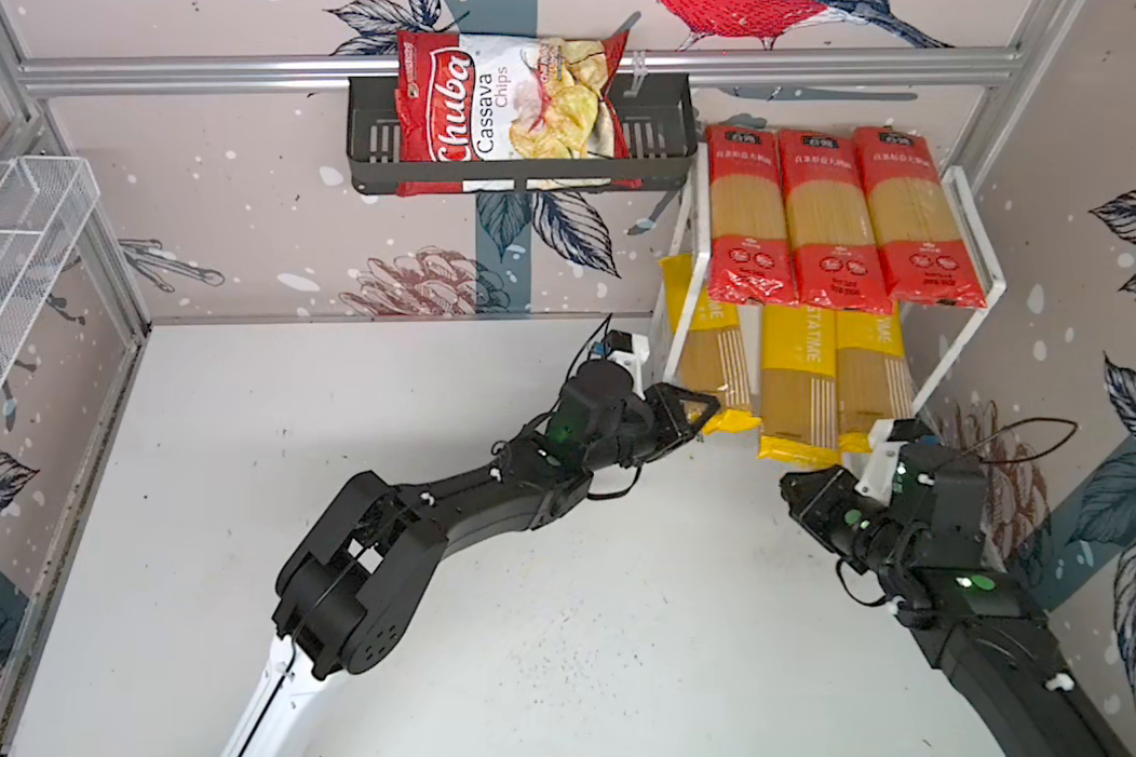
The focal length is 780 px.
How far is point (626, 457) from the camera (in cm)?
82.9
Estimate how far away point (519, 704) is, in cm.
86.4
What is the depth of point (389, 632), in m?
0.59
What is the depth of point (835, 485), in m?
0.73
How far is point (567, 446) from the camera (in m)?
0.78
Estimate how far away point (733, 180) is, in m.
0.87
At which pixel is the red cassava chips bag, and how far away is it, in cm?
(539, 97), 88.8 cm
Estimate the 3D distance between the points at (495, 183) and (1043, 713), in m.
0.69
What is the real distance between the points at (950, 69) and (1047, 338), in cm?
34.3
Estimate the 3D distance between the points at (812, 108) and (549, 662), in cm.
77.1
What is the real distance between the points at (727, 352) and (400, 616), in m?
0.54
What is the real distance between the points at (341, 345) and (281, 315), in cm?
11.5
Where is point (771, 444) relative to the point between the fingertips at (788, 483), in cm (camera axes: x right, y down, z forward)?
-1.2, -4.0, 1.6
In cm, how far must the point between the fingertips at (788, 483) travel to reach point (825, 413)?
10.4
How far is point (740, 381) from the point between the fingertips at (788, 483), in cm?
12.7
